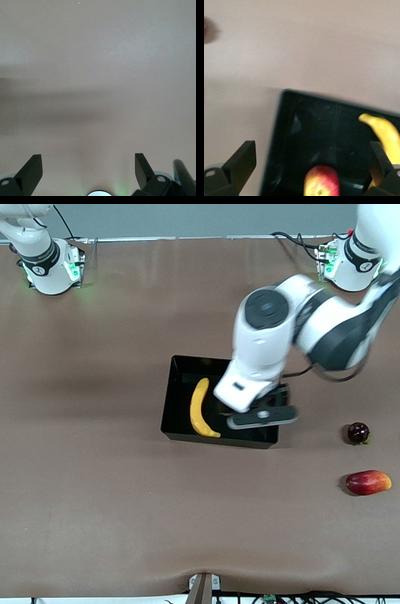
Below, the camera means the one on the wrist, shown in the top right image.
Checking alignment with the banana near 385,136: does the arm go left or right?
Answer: right
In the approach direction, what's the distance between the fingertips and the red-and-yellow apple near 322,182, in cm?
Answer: about 18.3 cm
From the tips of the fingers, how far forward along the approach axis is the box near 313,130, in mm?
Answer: about 254 mm
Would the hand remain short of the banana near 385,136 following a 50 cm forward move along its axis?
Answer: no
